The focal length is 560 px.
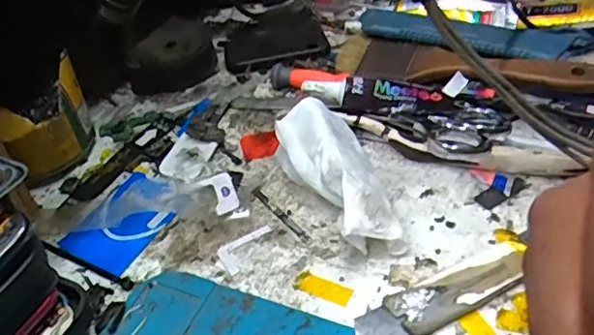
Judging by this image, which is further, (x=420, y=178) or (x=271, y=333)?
(x=420, y=178)

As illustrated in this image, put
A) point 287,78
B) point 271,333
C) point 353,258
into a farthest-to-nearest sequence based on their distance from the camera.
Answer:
point 287,78 > point 353,258 > point 271,333

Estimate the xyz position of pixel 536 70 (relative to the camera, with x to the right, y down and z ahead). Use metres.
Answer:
(0.144, -0.058, 0.337)

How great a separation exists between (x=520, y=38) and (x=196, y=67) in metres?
0.212

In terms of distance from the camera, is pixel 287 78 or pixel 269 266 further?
pixel 287 78

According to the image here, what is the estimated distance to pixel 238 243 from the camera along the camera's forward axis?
10.83 inches

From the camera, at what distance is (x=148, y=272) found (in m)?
0.265

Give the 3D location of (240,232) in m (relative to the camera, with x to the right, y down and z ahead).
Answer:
(-0.028, 0.033, 0.280)

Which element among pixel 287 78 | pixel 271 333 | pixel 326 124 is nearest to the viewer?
pixel 271 333

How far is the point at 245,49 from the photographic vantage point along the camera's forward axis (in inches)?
15.85

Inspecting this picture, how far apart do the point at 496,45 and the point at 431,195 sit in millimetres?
127

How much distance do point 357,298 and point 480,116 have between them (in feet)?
0.434

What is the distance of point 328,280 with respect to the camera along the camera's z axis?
0.254 metres

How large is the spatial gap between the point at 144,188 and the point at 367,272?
0.427 ft

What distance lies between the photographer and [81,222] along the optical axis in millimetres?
286

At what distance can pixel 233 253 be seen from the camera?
27.0 centimetres

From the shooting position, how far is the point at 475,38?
14.17 inches

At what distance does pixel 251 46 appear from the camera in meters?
0.405

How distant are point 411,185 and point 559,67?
0.409 feet

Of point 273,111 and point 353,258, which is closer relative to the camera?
point 353,258

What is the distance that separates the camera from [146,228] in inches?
11.19

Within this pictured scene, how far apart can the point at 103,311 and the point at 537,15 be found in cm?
33.0

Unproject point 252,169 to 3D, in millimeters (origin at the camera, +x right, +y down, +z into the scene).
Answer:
(-25, 1, 315)
